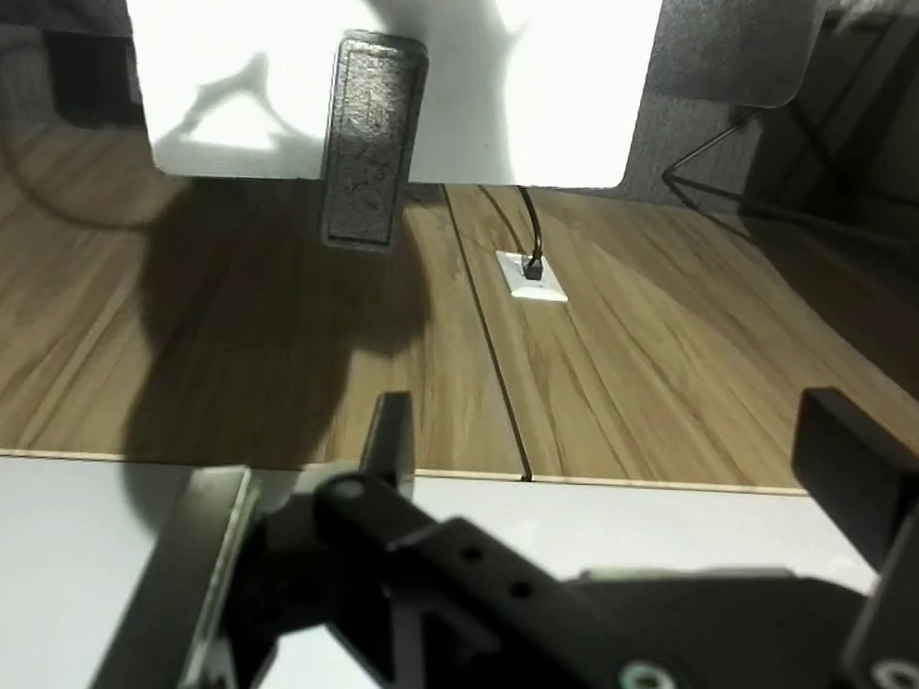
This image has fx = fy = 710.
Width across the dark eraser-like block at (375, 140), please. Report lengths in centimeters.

5.1

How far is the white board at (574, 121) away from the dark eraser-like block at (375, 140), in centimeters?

12.7

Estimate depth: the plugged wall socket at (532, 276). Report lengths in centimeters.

101.3

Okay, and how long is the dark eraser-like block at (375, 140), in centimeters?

12.6

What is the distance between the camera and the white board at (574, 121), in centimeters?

44.9

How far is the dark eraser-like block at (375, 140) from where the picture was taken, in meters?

0.420

